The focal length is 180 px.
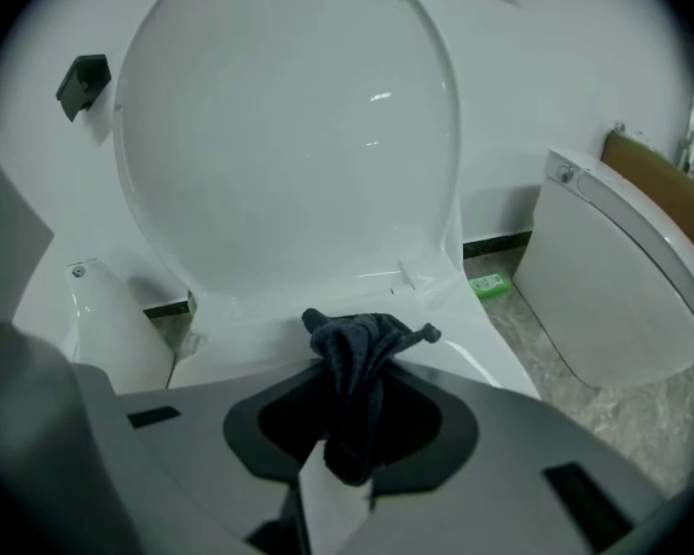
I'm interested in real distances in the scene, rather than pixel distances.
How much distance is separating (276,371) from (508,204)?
33.55 inches

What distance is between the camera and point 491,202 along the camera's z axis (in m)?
0.524

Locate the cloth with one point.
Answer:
[357, 346]

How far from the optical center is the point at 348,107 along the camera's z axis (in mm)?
109

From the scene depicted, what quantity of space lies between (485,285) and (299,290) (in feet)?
2.199

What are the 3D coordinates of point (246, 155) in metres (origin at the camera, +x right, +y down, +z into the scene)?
(-0.087, -0.104, 0.127)

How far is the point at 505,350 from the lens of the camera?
112 mm

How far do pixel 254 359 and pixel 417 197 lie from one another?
0.217 metres

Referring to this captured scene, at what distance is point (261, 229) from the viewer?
167 millimetres

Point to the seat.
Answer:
[461, 344]

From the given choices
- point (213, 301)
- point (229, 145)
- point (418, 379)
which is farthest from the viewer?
point (213, 301)

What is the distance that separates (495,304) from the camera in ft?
1.813

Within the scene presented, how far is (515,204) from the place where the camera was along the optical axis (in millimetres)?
525

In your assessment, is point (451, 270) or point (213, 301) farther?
point (213, 301)

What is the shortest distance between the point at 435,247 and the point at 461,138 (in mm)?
107

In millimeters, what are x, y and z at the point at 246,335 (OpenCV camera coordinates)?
(-105, 61, 173)

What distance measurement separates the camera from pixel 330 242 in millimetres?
178

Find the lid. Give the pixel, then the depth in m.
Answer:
[287, 128], 0.118 m

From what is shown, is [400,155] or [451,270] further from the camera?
[451,270]

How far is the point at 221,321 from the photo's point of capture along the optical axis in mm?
186
